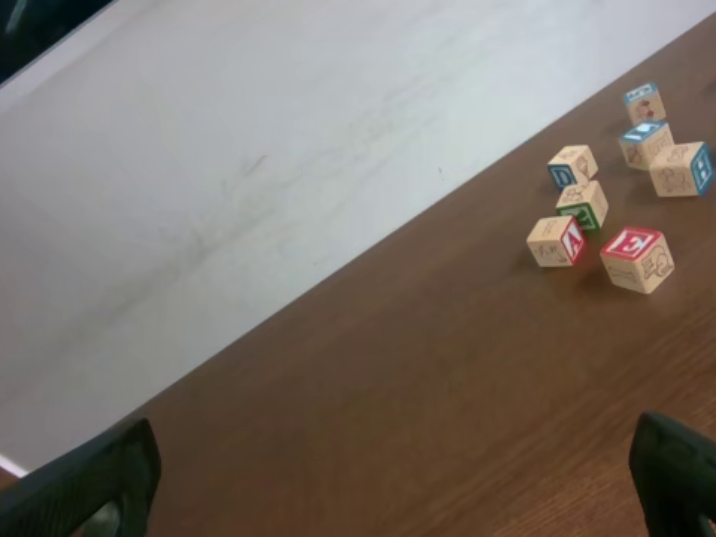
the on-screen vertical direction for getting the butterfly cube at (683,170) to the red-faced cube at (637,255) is down
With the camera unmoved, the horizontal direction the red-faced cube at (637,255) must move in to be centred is left.
